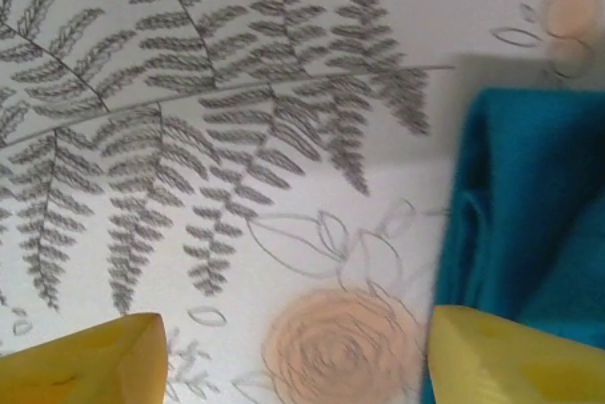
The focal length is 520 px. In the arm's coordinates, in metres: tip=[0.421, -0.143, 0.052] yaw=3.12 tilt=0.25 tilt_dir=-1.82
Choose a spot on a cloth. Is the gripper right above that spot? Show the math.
Cloth: pixel (579, 239)
Going straight down, the gripper lands at: (289, 258)
Offset right in the image: about 0.059 m
Offset up in the image: about 0.011 m
Image right, in the arm's axes = (cos(yaw), sin(yaw)) = (cos(3.12), sin(3.12)) = (-1.000, 0.022)
Image up, in the arm's axes = (-sin(yaw), cos(yaw)) = (-0.022, -1.000)
Move = offset right * image right + offset up * image up = 0.059 * (-1.000, 0.022) + 0.011 * (-0.022, -1.000) = (-0.059, -0.010) m
Target = tip + move = (0.421, -0.143) + (-0.059, -0.010) = (0.362, -0.153) m
Distance to move = sqrt((-0.059)^2 + (-0.010)^2) = 0.060 m
Lined up (within 0.02 m)? 0.060 >= 0.02, so no
